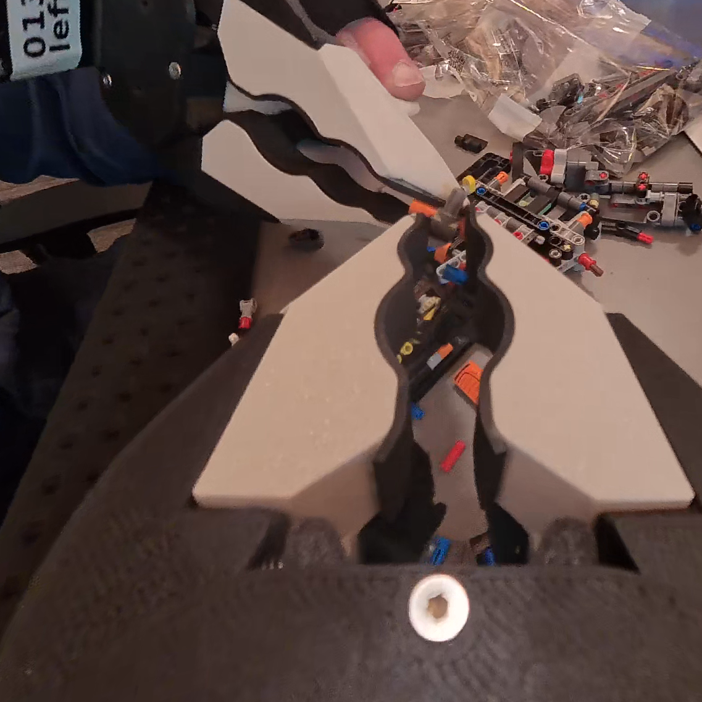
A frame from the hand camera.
How far is the point at 552,171 to the point at 484,426 in millimetres? Format: JSON
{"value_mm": 276}

How far is the point at 579,676 to the point at 615,44 in millimetres? Format: JSON
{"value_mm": 451}

How far is the point at 322,260 to the point at 188,363 in millimetres? Format: JSON
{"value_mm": 107}

